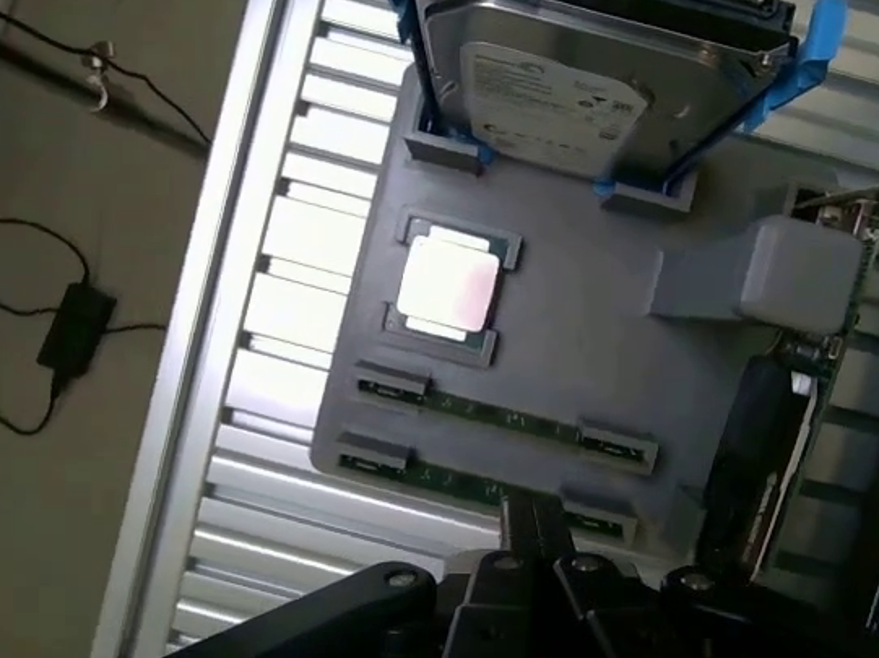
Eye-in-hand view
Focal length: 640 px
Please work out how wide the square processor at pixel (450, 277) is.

Best guess: 4.2 cm.

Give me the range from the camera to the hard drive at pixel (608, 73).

18.6 cm from the camera.

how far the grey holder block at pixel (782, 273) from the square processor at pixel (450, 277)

My estimate is 15.8 cm.

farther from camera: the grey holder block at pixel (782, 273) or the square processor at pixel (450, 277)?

The farther one is the square processor.

